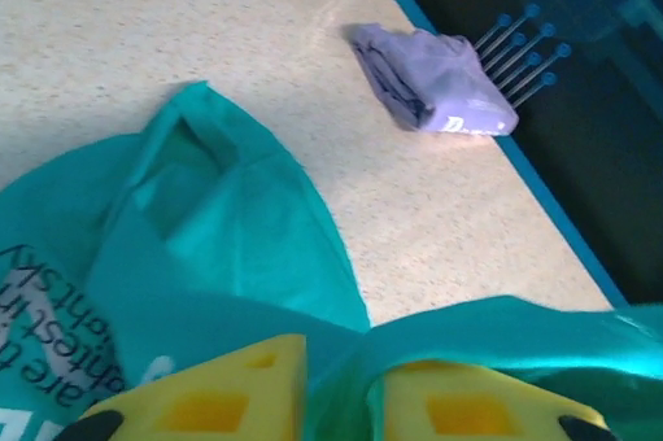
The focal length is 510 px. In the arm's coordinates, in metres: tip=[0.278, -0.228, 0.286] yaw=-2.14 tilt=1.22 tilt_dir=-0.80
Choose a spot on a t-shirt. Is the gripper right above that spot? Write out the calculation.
T-shirt: pixel (229, 215)
Going straight down, the gripper lands at: (338, 361)
Gap right in the image ≈ 0.052 m (measured in the arm's xy plane; from this camera angle, the point appears left of the landing spot)
Gap up in the image ≈ 0.202 m
Image right, in the arm's axes = (cos(yaw), sin(yaw)) = (cos(-2.14), sin(-2.14)) = (-0.539, -0.842)
Image up, in the arm's axes = (-sin(yaw), cos(yaw)) = (0.842, -0.539)
Move = gap right × image right + gap up × image up = 0.052 × (-0.539, -0.842) + 0.202 × (0.842, -0.539) = (0.142, -0.153) m
Target = tip + move = (0.278, -0.228) + (0.142, -0.153) = (0.420, -0.381) m
Length of the move = √(0.142² + (-0.153)²) = 0.209 m
Lined up (within 0.02 m)? 0.209 ≥ 0.02, so no
